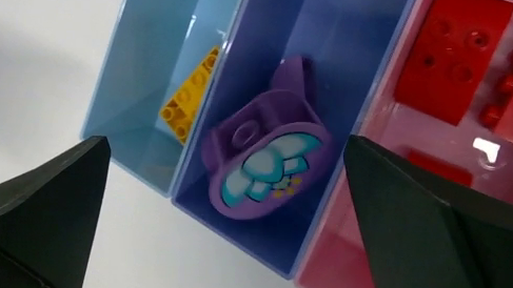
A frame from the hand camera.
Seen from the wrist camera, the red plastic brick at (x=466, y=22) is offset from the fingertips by 10.8 centimetres right.
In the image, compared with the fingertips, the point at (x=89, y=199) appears lower.
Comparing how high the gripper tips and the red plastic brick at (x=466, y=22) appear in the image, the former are lower.
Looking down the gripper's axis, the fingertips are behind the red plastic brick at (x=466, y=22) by 6.1 centimetres.
